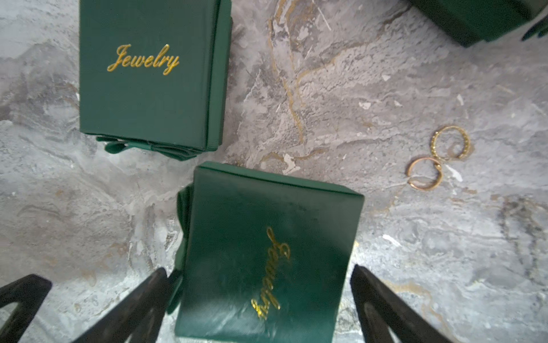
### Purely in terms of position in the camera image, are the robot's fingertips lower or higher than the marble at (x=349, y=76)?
lower

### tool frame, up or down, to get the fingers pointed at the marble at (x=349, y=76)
up

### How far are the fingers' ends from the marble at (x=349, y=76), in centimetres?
12.6 centimetres

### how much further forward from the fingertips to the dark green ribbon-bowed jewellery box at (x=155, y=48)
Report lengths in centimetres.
6.1 centimetres

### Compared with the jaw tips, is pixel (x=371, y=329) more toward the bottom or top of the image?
bottom

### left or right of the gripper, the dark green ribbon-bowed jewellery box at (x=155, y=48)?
left

